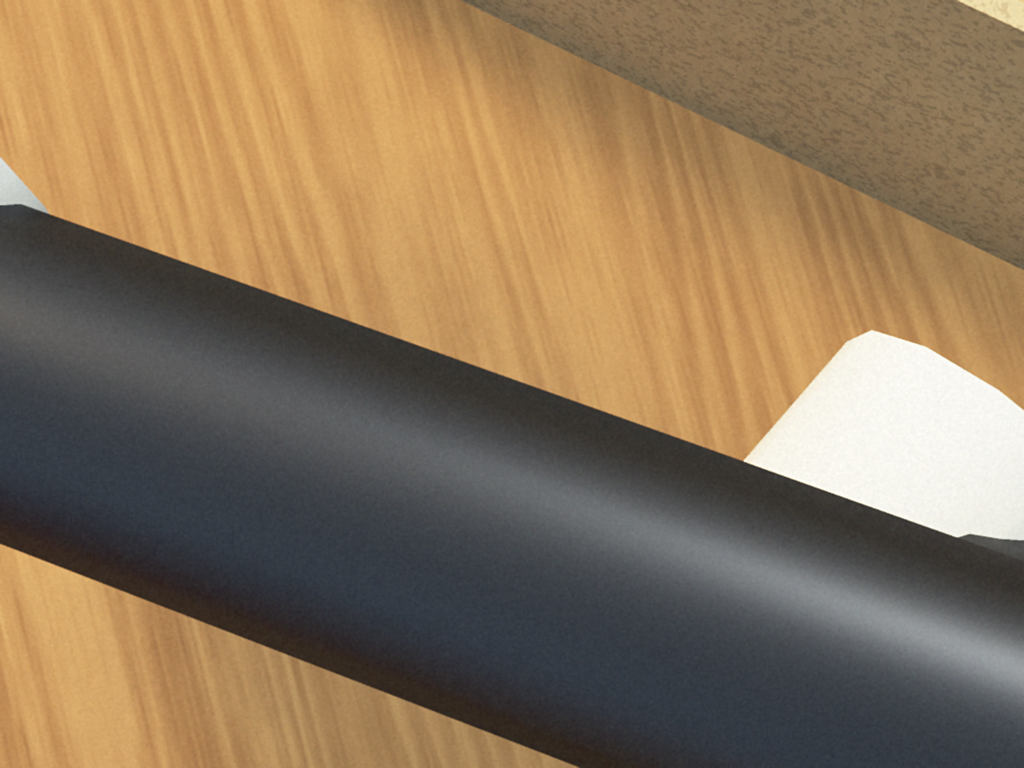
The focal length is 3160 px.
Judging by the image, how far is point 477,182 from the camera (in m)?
1.000

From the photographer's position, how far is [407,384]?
70.7cm

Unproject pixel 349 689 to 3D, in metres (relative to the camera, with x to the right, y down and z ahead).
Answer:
(-0.049, 0.093, 0.957)

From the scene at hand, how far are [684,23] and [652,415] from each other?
12.4 cm

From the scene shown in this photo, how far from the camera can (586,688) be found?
68.3 centimetres

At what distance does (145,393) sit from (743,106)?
0.325 metres

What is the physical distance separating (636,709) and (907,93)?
286 mm

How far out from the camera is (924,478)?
29.32 inches

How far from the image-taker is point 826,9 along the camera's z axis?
880mm

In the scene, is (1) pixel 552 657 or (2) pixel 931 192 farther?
(2) pixel 931 192

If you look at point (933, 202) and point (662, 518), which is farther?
point (933, 202)

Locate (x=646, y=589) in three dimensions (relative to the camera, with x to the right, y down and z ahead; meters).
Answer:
(0.029, 0.044, 0.678)

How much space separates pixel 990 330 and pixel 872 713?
340mm

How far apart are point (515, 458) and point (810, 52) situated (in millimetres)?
262

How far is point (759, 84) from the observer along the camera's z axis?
3.136 ft

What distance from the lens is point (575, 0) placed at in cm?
96.7

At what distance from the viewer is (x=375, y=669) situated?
0.709m

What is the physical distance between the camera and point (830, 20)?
0.885m

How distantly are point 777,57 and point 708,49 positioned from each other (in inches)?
1.13

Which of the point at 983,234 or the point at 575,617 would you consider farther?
the point at 983,234

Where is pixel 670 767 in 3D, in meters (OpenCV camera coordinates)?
(0.034, 0.083, 0.686)
